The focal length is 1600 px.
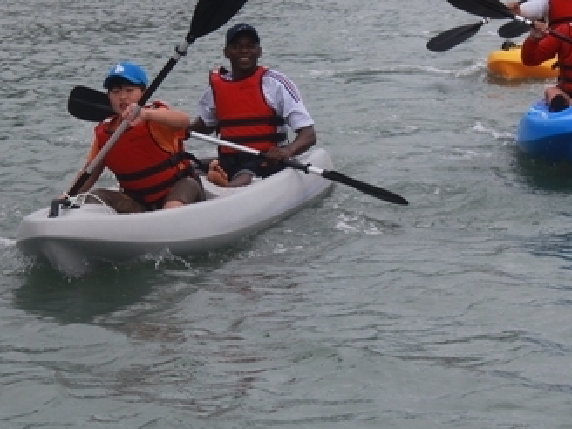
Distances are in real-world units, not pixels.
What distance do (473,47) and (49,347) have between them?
9705mm

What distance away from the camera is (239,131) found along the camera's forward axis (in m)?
9.80

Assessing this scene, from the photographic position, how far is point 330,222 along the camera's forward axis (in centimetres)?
978

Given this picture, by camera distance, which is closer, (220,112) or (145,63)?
(220,112)

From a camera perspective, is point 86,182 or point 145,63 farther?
point 145,63

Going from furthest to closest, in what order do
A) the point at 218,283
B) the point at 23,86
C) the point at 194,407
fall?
the point at 23,86 > the point at 218,283 > the point at 194,407

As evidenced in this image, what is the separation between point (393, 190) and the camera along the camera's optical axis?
10.5 metres

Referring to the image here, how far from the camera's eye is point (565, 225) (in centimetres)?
950

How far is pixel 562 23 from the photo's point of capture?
42.0 ft

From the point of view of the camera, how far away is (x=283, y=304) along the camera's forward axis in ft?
26.6

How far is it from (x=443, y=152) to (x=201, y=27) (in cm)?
258

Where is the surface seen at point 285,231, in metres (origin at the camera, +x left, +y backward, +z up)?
(0.00, -9.55, -0.10)

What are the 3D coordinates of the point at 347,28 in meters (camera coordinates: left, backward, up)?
(-0.68, -17.48, 2.03)

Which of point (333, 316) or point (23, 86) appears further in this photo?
point (23, 86)

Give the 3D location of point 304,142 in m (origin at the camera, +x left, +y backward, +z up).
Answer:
(-0.11, -9.78, 0.44)

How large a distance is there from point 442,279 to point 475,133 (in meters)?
3.86

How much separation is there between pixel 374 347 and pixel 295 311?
2.15ft

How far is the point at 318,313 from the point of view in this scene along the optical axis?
26.1 feet

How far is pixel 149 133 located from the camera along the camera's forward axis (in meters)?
8.82

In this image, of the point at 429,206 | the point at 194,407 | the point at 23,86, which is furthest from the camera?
the point at 23,86

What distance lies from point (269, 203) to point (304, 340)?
2092 millimetres

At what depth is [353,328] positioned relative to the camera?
773cm

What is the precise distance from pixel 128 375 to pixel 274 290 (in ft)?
4.55
